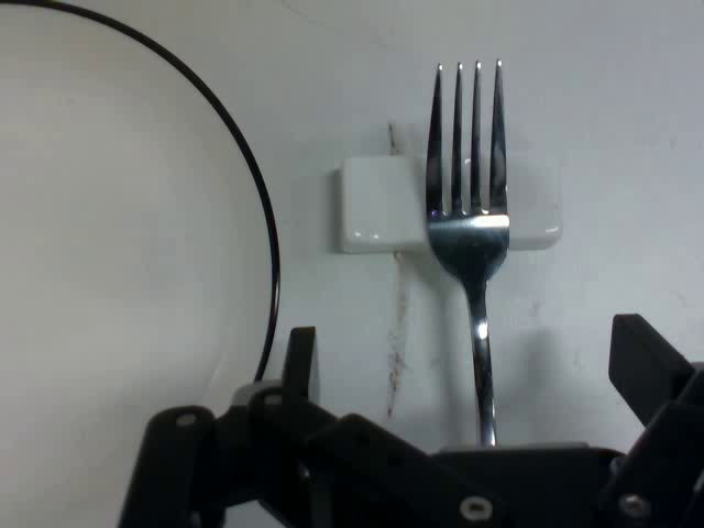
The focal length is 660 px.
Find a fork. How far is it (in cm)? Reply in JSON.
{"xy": [468, 239], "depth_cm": 22.2}
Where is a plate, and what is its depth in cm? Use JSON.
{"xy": [140, 261], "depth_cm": 23.8}
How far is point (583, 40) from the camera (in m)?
0.26
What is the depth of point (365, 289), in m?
0.24
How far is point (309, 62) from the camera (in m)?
0.26
